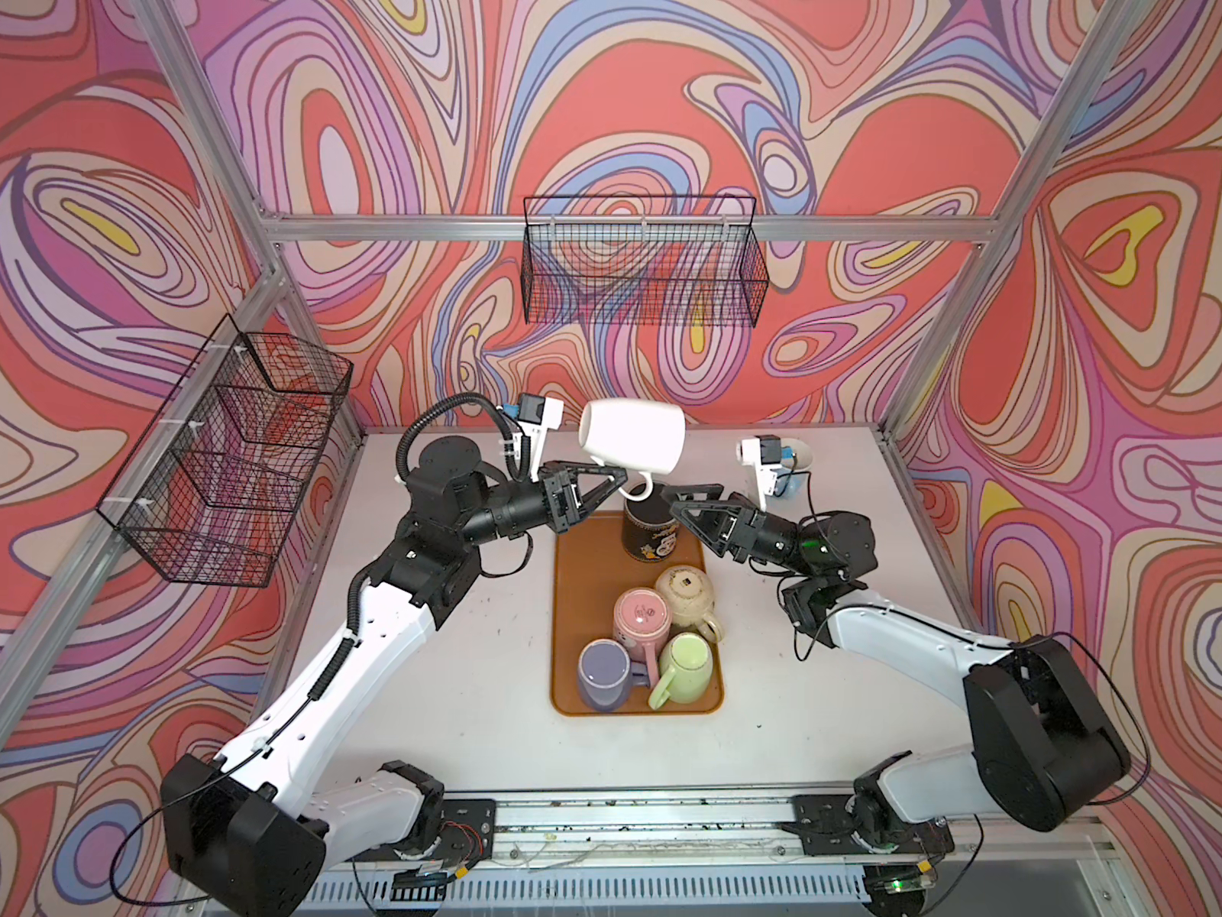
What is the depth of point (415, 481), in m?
0.505
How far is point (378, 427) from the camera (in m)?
1.257
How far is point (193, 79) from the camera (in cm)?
73.9
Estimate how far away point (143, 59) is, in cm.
71.2
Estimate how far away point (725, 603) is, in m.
0.965
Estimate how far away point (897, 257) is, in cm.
97.9
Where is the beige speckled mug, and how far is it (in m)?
(689, 591), 0.882 m
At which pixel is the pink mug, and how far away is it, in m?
(642, 614), 0.831 m
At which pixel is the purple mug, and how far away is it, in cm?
(606, 669), 81.2 cm
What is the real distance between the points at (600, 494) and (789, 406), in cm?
77.1
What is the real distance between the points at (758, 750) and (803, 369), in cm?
73.7
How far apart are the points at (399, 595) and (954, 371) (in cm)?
106.3
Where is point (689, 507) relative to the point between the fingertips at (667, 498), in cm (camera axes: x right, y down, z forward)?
1.9, 0.9, -4.0
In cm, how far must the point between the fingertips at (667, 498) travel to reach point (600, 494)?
9.6
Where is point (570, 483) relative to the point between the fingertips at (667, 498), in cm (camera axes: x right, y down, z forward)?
-11.2, -1.8, -7.6
